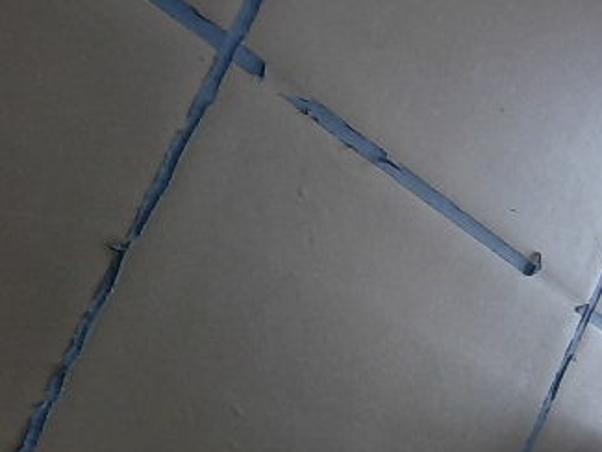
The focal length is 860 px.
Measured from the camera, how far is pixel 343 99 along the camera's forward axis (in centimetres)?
47.2

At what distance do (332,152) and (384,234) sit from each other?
0.218 ft

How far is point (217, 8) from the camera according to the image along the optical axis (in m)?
0.413

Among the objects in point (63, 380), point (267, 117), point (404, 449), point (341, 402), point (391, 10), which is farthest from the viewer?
point (404, 449)

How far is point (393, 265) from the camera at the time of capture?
522 mm

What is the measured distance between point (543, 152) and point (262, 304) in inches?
9.71

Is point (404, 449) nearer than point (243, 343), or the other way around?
point (243, 343)

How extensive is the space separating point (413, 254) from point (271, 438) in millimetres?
142

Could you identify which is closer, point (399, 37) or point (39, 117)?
point (39, 117)

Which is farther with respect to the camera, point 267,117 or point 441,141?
point 441,141

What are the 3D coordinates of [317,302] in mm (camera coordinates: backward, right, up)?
(-489, 10, -44)

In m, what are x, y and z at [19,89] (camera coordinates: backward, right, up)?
(-0.363, -0.116, 0.056)

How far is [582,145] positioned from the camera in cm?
62.1

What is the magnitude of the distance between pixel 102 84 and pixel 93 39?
1.9 centimetres

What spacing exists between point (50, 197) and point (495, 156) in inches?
11.83

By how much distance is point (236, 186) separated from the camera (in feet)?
1.441

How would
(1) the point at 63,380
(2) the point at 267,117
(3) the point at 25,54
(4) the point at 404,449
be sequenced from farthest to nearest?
(4) the point at 404,449 > (2) the point at 267,117 > (1) the point at 63,380 > (3) the point at 25,54

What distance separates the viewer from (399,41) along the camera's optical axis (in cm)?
48.9

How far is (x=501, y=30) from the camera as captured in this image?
54.1 centimetres

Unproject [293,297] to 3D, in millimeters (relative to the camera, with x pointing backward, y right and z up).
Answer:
(-477, -4, -40)

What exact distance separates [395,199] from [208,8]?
0.167 metres

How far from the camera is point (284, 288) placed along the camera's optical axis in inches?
18.55

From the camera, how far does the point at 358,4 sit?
46.6 centimetres
